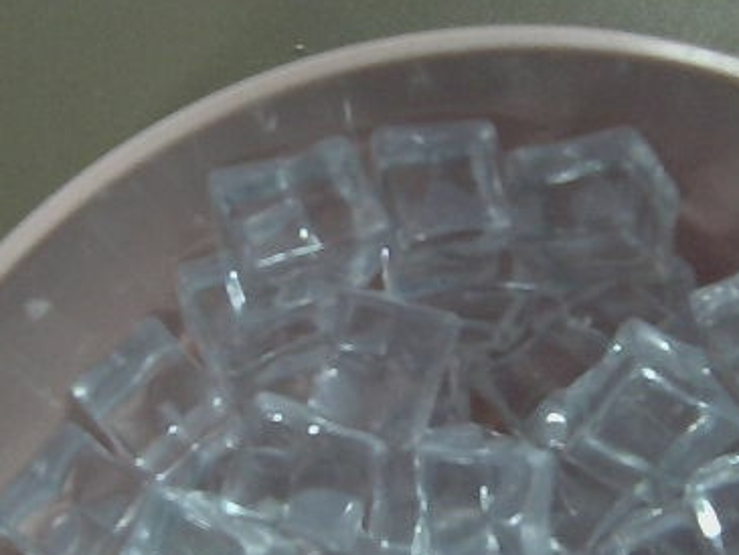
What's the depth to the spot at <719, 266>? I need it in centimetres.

16.7 centimetres

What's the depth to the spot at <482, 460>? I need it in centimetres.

16.3 centimetres

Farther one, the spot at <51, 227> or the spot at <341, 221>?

the spot at <341, 221>

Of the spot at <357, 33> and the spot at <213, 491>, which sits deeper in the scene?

the spot at <357, 33>

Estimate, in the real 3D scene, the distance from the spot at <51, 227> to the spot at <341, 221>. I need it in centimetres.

4.8 centimetres

